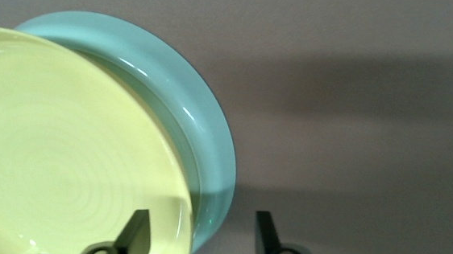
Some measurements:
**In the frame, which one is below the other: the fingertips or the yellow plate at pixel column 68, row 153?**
The fingertips.

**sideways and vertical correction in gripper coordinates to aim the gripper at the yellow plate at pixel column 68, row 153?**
3.4in left, 1.3in up.

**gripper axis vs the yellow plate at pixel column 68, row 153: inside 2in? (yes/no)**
No.

